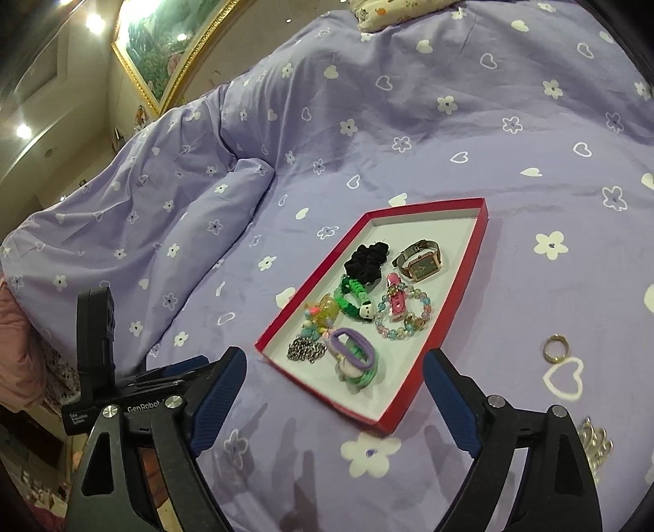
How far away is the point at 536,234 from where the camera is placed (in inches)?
8.30

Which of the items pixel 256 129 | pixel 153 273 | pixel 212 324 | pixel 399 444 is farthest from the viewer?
pixel 256 129

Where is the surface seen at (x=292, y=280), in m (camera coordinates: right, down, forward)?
(-0.066, -0.001, 0.415)

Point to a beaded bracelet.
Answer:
(403,315)

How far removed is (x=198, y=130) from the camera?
748 millimetres

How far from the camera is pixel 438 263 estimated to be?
10.30 inches

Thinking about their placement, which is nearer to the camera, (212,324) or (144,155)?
(212,324)

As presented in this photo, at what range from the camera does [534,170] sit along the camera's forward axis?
0.256 m

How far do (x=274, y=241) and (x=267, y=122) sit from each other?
406mm

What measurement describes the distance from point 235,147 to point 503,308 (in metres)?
0.956

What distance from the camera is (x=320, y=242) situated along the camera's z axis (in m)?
0.452

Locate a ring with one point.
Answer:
[554, 348]

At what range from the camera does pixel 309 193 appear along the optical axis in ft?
2.015

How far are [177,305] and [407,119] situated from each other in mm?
715

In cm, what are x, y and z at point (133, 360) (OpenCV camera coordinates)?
(-51.7, 20.6, 47.9)

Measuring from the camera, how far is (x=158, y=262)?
0.606 m

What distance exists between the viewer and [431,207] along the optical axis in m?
0.332

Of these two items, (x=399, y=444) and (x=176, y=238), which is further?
(x=176, y=238)

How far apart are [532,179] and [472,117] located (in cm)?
21.1
